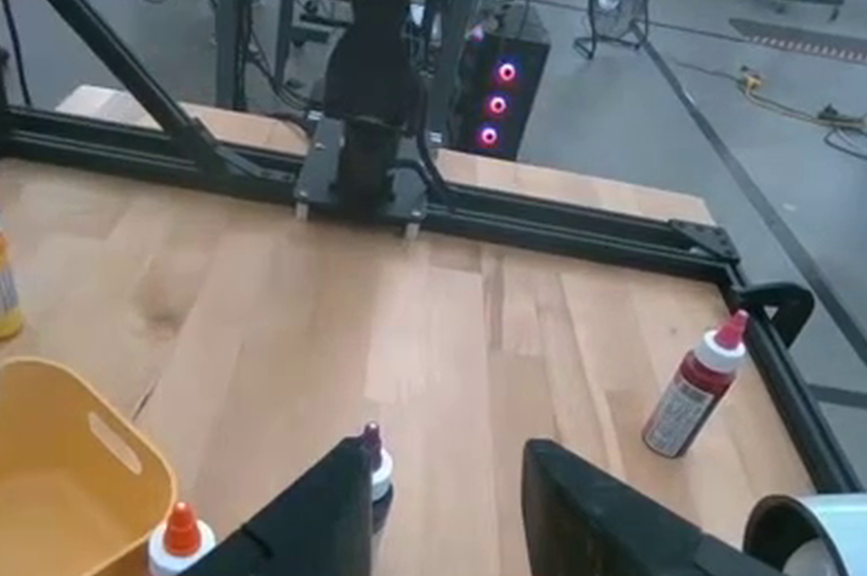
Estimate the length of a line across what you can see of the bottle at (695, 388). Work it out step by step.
True size ≈ 11.7 cm
Endpoints: (654, 451), (746, 313)
Size in the image = sqrt((746 - 654)^2 + (451 - 313)^2) = 166 px
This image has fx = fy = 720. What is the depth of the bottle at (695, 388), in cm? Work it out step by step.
Depth = focal length * true size / size in the image = 720 * 11.7 / 166 = 50.7 cm
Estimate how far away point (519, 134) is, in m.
2.75
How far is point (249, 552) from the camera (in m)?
0.07
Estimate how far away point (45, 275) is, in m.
0.56
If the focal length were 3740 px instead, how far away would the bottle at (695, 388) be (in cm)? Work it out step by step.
Depth = focal length * true size / size in the image = 3740 * 11.7 / 166 = 263.6 cm
